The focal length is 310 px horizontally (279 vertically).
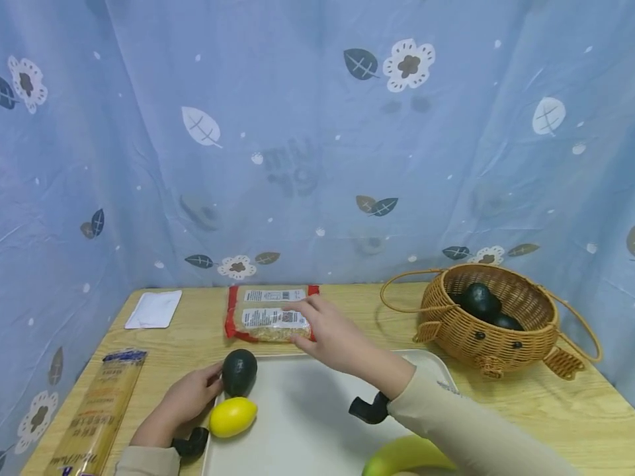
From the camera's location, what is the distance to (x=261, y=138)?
553 mm

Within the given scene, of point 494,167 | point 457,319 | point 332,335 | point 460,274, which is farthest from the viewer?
point 460,274

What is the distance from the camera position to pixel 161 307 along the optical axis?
27.61 inches

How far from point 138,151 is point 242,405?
0.52 m

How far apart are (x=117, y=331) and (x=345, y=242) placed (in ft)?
1.82

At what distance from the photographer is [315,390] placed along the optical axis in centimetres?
54.5

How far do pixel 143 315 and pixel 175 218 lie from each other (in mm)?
264

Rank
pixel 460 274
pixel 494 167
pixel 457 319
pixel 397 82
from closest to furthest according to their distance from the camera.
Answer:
pixel 397 82
pixel 457 319
pixel 494 167
pixel 460 274

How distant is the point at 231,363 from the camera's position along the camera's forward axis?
0.54m

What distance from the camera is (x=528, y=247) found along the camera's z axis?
0.78 meters

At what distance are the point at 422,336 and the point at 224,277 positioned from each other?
18.84 inches

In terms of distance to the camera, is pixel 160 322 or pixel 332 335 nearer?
pixel 332 335

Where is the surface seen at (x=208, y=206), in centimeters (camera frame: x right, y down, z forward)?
(-22.9, -7.3, 63.3)

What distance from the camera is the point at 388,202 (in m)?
0.66

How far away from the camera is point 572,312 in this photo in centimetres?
64.8

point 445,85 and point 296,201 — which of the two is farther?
point 296,201

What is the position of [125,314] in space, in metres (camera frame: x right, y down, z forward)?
(-0.444, 0.197, 0.689)

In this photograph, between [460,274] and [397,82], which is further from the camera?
[460,274]

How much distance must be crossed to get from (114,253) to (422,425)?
68.1 cm

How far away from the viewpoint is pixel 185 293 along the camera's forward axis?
0.78 meters

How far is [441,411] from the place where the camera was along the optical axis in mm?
351

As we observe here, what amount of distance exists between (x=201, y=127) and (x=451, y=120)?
1.455ft

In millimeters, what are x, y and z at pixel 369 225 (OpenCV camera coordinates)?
(113, -31, 690)
